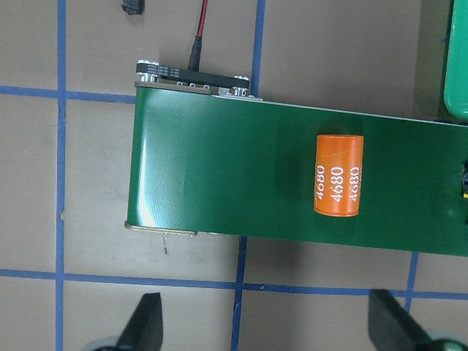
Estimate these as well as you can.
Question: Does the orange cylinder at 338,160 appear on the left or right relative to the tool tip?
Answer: The orange cylinder at 338,160? right.

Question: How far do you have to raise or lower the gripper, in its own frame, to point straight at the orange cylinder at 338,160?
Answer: You'd move 5cm up.

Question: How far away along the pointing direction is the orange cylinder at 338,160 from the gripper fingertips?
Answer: Roughly 17cm ahead of the tips.

